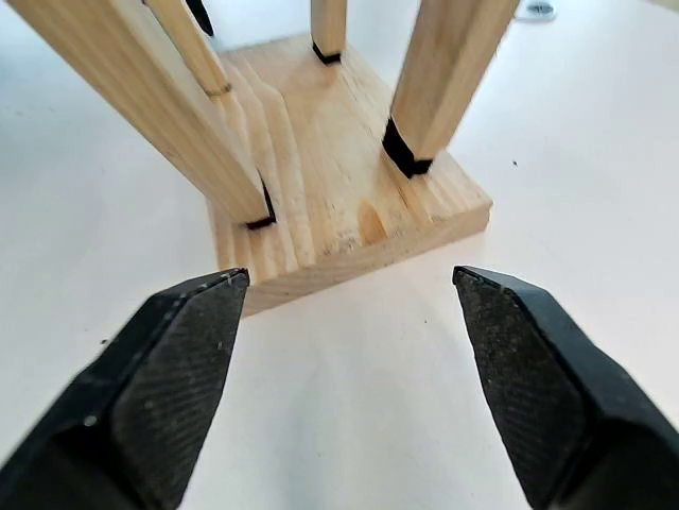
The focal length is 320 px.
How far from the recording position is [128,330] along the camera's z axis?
0.198 feet

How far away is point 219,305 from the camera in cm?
8.2

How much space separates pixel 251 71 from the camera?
0.259m

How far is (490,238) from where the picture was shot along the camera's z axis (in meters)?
0.180

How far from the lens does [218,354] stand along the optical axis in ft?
0.268

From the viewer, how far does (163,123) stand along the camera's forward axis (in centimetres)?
10.5

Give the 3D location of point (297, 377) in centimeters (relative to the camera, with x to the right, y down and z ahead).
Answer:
(-2.1, 4.9, 14.2)

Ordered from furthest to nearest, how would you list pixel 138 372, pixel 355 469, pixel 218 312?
pixel 355 469 > pixel 218 312 > pixel 138 372

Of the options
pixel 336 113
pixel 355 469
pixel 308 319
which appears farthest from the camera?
pixel 336 113

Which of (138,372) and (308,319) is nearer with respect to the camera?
(138,372)

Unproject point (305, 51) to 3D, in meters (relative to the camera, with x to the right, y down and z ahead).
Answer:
(-0.035, -0.179, 0.271)

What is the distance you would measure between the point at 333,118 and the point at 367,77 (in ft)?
0.188

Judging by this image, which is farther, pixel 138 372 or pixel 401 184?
pixel 401 184

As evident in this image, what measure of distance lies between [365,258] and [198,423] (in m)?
0.107

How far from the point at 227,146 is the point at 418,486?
14.6cm

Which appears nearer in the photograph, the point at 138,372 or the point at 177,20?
the point at 138,372

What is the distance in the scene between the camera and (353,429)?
0.129m

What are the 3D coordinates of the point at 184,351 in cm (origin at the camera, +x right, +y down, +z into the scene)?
(-3.3, 1.7, 6.5)

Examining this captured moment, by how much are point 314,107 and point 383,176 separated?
0.087 metres

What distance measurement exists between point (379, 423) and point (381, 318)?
0.152 feet

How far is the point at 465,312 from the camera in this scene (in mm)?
97

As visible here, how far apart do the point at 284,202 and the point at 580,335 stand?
0.480 feet

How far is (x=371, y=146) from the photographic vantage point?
19.6 centimetres
